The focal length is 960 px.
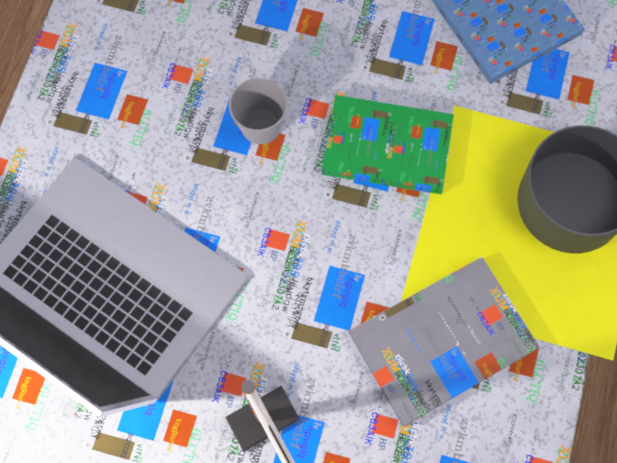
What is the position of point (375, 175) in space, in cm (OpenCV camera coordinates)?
(10.1, -8.5, 144.4)

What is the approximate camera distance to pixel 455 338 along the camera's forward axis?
1.37 metres

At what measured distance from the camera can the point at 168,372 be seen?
4.475 ft

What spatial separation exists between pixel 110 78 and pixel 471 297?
66.0cm

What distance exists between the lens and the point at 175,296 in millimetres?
1399

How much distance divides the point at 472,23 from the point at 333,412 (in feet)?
2.15

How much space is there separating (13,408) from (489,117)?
83.2 centimetres

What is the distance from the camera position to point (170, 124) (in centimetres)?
149.7

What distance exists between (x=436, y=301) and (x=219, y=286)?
31.7 cm

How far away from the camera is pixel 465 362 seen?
53.44 inches

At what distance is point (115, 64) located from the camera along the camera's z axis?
1.53 metres

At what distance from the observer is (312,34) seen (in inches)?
60.80

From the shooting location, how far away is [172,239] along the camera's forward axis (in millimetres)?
1426

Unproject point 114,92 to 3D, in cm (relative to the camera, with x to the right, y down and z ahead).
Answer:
(-30.5, -21.9, 151.6)

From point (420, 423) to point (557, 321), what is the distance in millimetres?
252

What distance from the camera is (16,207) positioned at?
1.46 metres

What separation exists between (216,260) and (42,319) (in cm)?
25.9

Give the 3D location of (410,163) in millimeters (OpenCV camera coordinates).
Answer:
(156, -103, 1449)
